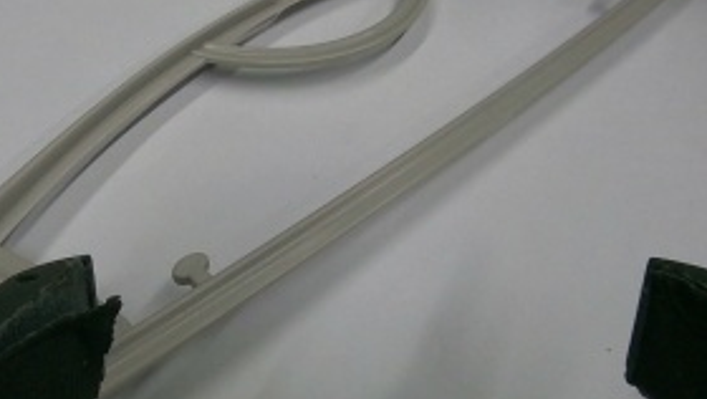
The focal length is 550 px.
How far does the camera sit from the spot at column 599, row 51?
It's 25.0 cm away.
does the spot at column 107, row 49 sit further than 40 cm away from the lens
True or false?
false
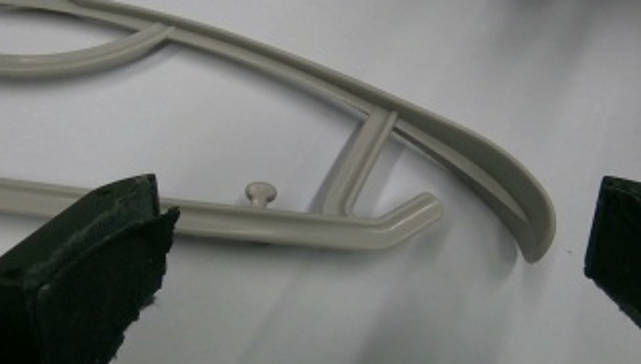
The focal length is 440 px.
How far does the camera sit from the spot at column 599, row 338?
It's 14.7 cm away.
does the spot at column 187, row 290 sit further than 30 cm away from the lens
True or false?
false
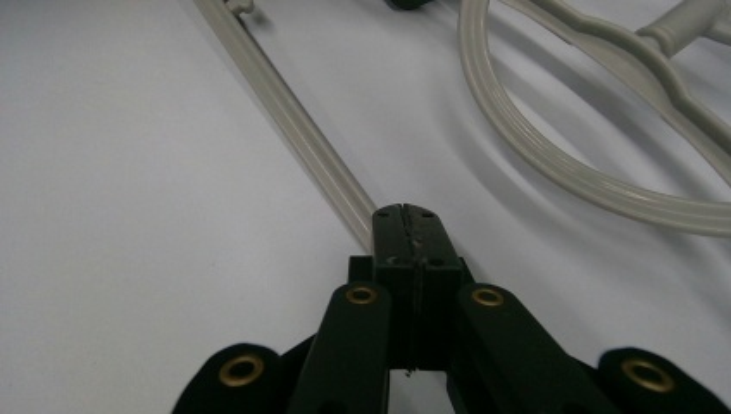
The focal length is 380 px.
How far does the camera sit from the spot at column 243, row 68?
It's 15.4 cm away.
does the spot at column 204, row 88 sit further than 20 cm away from the lens
True or false?
false
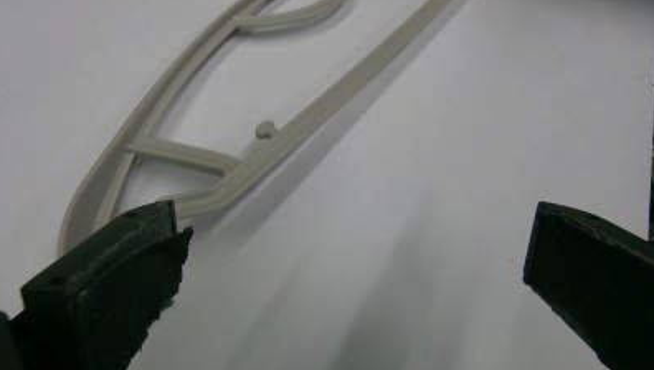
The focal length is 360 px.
How far does the camera sit from the spot at column 293, row 96?
It's 20.4 cm away.
does the spot at column 385, row 342 sit further than 20 cm away from the lens
True or false?
false
